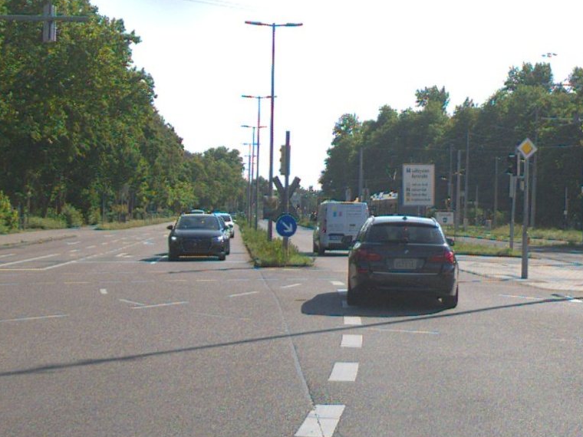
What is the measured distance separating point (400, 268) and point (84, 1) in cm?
5539

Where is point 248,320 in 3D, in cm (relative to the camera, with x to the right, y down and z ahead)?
(-62, 143, 1826)

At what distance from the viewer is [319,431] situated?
8.93 meters

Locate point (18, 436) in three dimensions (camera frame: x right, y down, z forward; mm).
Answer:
(-1888, 1444, 8837)

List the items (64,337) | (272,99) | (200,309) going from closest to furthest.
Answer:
(64,337) < (200,309) < (272,99)

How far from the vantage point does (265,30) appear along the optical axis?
1962 inches

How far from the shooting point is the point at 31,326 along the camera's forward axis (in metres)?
17.4

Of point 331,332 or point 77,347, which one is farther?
point 331,332

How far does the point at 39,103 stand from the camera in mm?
70386

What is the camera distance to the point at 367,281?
1953cm

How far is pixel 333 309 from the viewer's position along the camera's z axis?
20.5 metres

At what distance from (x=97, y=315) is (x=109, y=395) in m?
8.57

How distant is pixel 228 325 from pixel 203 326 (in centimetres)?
35

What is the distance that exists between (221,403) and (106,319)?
335 inches

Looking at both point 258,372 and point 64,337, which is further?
point 64,337

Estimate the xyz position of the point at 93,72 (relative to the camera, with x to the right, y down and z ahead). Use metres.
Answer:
(-10.95, -7.77, 70.32)

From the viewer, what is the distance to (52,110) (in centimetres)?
7660

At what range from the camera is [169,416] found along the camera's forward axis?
9536 millimetres

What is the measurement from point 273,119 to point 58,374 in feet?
125

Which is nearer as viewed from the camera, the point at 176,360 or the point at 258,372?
the point at 258,372

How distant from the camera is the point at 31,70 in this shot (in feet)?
236

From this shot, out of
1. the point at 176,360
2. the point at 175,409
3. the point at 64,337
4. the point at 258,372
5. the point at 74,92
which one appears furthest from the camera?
the point at 74,92

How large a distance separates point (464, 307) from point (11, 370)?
35.2 ft
